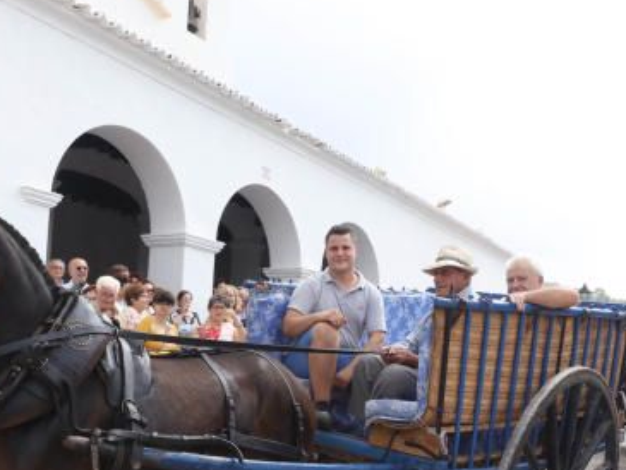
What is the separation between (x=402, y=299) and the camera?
452 centimetres

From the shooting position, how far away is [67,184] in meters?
14.3

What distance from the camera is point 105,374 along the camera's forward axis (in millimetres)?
2649

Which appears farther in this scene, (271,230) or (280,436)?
(271,230)

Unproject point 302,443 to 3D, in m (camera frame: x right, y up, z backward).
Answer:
(-0.05, -0.97, -3.41)

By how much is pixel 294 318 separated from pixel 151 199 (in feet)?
27.5

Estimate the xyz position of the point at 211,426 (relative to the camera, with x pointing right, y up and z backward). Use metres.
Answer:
(-0.42, -0.79, -3.01)

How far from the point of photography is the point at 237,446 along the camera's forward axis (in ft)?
9.61

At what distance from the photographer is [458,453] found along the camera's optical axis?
3388 millimetres

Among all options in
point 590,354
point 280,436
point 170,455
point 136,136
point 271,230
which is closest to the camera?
point 170,455

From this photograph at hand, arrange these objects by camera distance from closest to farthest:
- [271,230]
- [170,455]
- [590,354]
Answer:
[170,455], [590,354], [271,230]

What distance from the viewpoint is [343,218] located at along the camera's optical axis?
16.1 meters

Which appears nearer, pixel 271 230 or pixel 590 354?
pixel 590 354

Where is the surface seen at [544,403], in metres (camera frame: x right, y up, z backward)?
(1.03, -0.76, -3.33)

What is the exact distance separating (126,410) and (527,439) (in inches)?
72.4

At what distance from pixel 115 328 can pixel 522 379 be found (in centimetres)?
196

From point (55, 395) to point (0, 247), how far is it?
0.56 m

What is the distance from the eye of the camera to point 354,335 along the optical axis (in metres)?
3.92

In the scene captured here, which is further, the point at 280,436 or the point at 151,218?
the point at 151,218

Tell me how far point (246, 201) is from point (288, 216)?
1.69 metres

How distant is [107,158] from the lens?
14.2 metres

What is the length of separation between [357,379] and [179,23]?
45.5 ft

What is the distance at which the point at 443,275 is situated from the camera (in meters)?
4.32
